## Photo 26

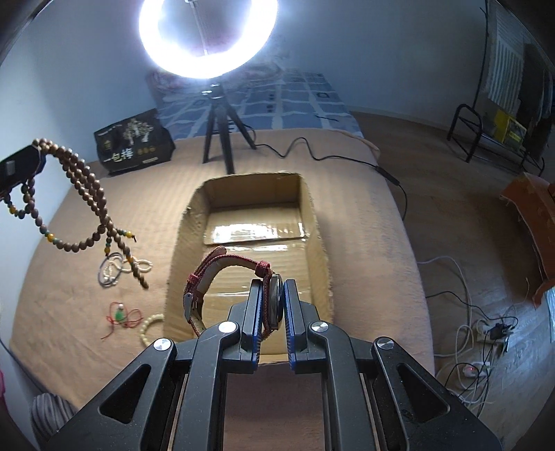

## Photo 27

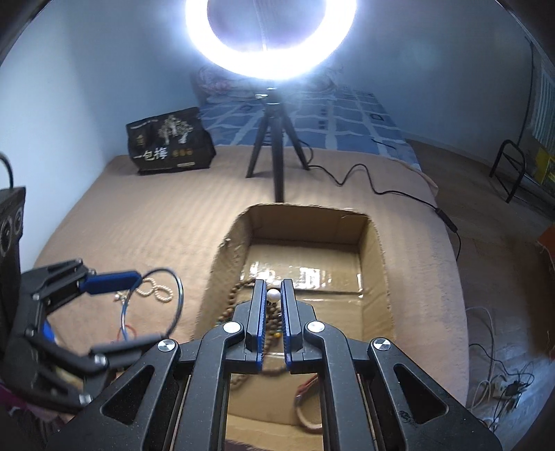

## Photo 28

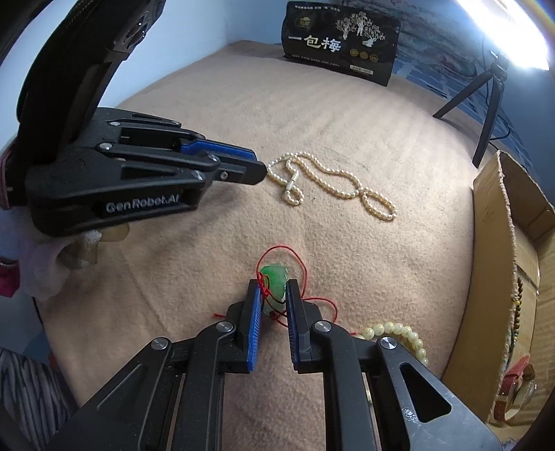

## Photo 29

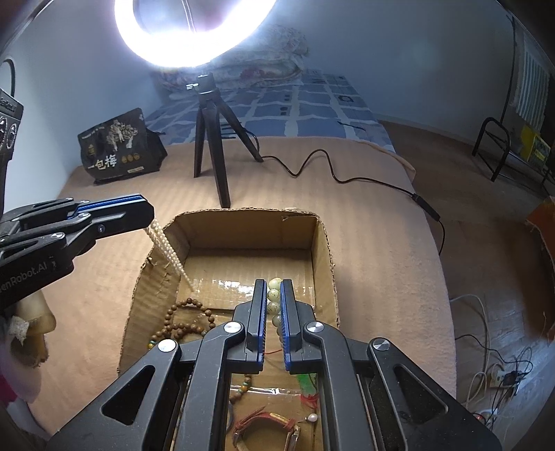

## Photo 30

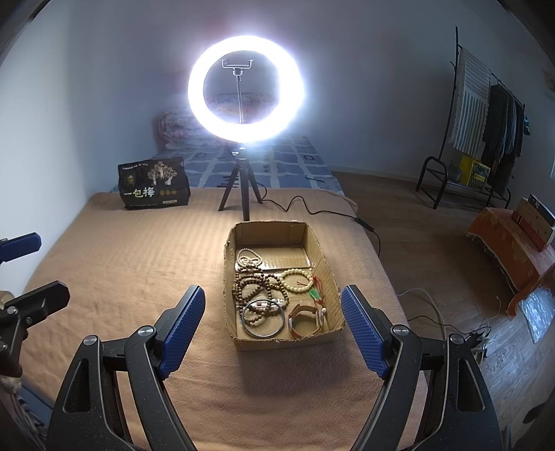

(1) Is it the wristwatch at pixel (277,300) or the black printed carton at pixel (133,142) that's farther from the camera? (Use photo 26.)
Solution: The black printed carton.
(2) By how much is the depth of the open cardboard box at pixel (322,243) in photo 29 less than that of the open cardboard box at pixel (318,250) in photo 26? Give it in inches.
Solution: 2.2 in.
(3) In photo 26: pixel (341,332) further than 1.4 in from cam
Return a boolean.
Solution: True
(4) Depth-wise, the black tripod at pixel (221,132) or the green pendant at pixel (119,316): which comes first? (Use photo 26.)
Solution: The green pendant.
